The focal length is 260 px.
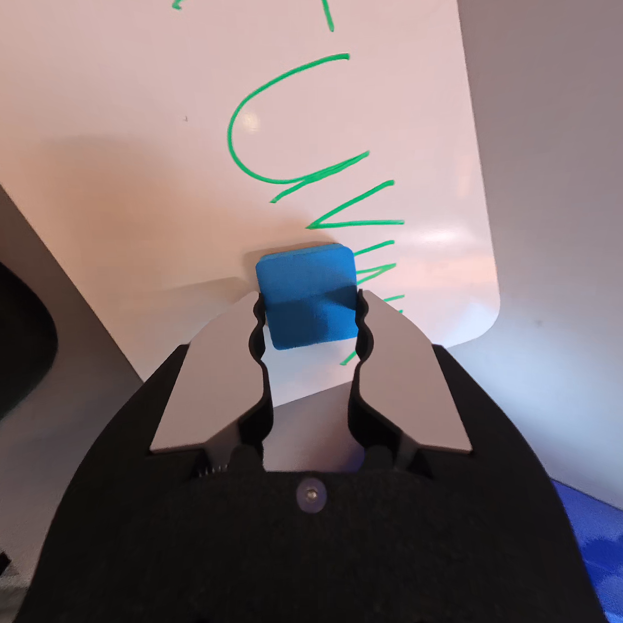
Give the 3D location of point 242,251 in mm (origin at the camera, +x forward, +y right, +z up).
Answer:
(147, -38, 33)

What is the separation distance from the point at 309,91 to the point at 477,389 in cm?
14.4

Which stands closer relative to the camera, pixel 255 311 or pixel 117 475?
pixel 117 475

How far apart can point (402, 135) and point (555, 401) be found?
0.691ft

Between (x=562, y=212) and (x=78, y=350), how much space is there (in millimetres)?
297

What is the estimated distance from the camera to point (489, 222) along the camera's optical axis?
5.76 inches

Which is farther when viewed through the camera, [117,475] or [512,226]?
[512,226]

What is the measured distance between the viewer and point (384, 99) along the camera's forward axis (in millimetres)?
125

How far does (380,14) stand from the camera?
115 mm

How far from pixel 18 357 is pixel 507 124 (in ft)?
0.958

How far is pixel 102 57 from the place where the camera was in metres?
0.116

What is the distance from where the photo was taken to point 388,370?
0.082 m

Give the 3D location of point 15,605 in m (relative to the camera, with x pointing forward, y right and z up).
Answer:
(1.355, -1.537, -1.527)

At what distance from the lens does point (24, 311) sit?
0.486 ft

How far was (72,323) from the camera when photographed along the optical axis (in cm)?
15.7

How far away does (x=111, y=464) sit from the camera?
5.8cm

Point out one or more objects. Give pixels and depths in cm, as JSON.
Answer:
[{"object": "writing", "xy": [230, 135], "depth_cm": 12.8}, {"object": "whiteboard", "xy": [135, 101], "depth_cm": 12.2}, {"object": "blue eraser", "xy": [306, 293], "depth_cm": 13.3}]

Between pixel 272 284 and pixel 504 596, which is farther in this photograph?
pixel 272 284
